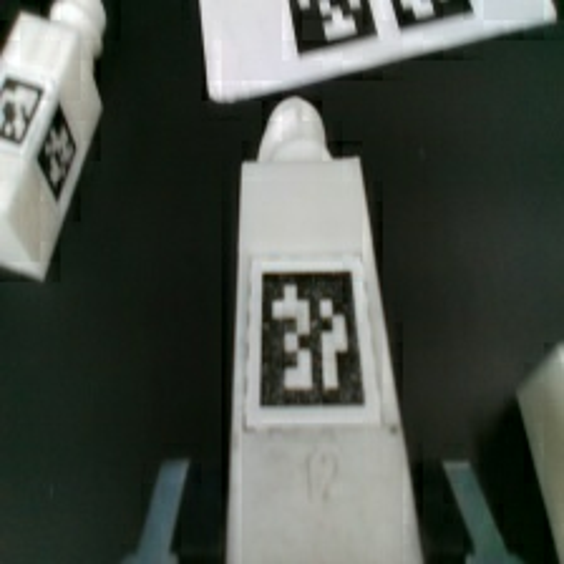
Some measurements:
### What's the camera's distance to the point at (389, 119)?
8.5 inches

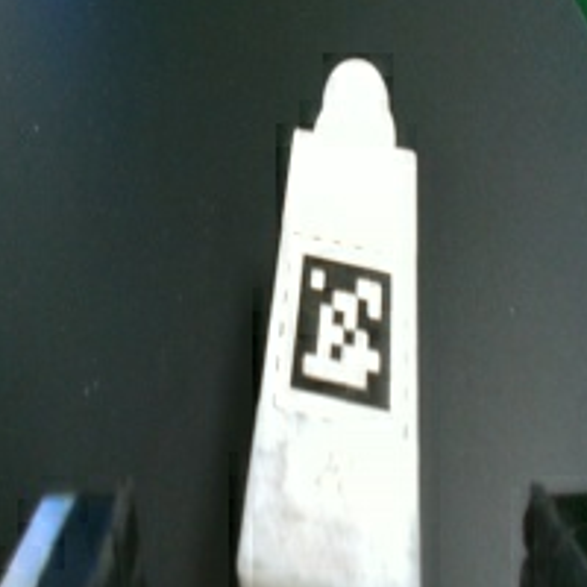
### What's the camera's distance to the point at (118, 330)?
5.2 inches

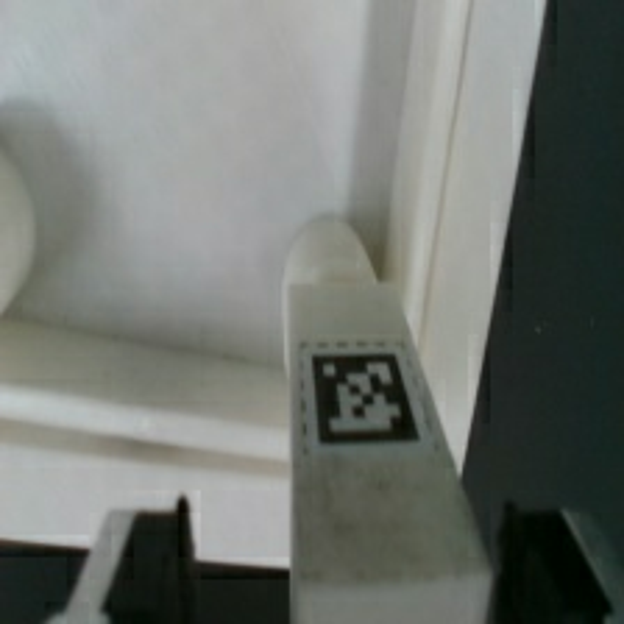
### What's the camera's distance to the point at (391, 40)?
5.8 inches

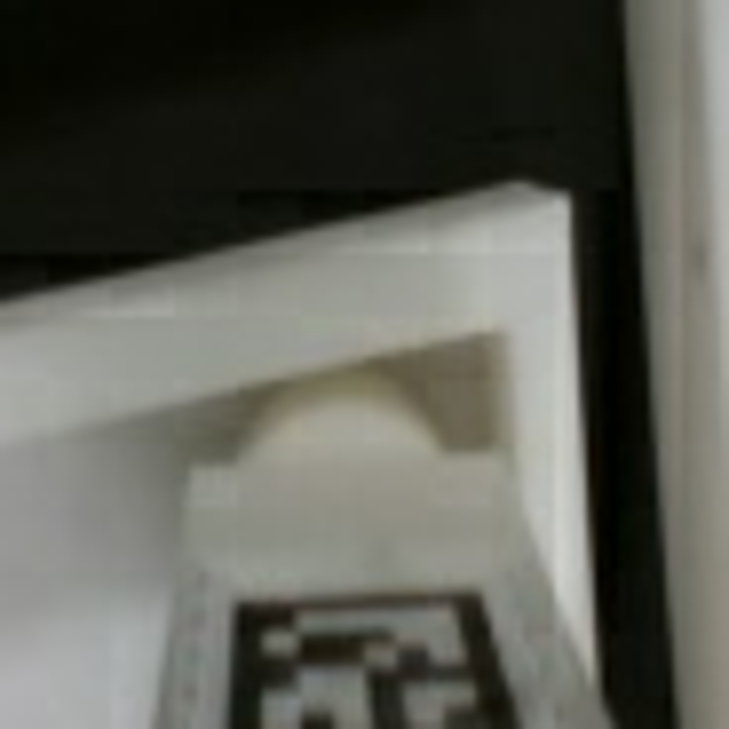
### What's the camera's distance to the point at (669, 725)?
6.2 inches

